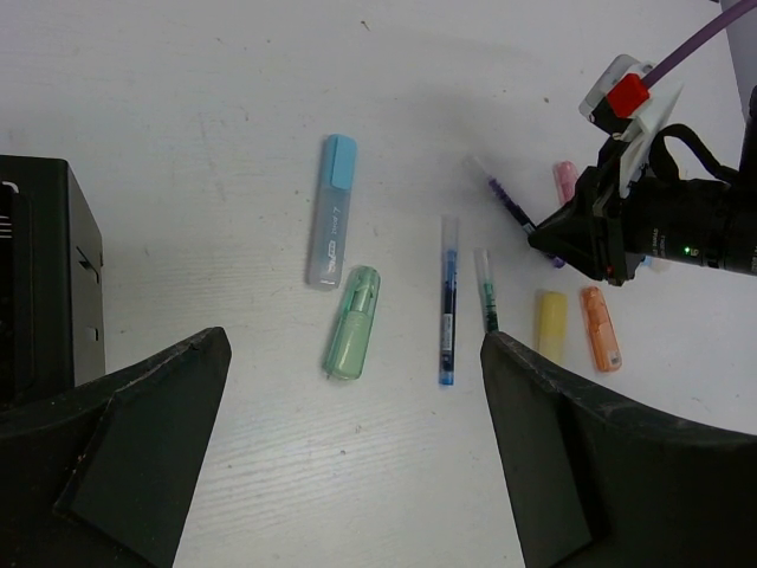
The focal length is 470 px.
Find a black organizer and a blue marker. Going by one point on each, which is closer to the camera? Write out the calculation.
Black organizer: at (36, 285), depth ≈ 16.0 cm
Blue marker: at (332, 212), depth ≈ 34.1 cm
Comparison: 16.0 < 34.1
Closer to the camera: black organizer
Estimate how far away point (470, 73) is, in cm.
43.4
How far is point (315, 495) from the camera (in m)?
0.32
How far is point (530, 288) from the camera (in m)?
0.43
